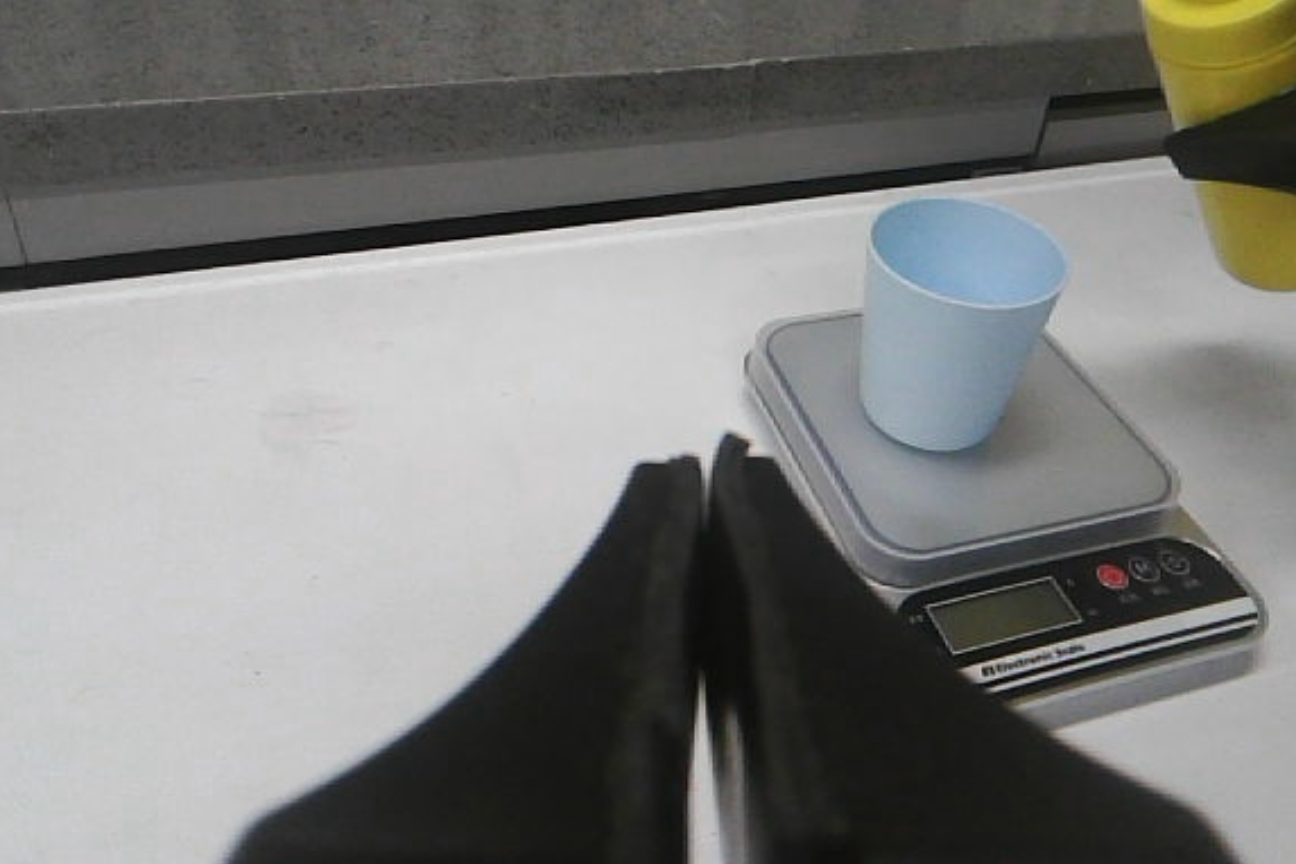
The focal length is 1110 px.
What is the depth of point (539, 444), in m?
0.486
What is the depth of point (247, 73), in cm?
54.1
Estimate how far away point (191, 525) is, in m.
0.433
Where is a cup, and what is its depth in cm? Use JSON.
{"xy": [964, 274], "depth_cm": 45.3}
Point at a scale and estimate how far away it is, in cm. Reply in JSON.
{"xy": [1041, 550], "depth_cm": 42.5}
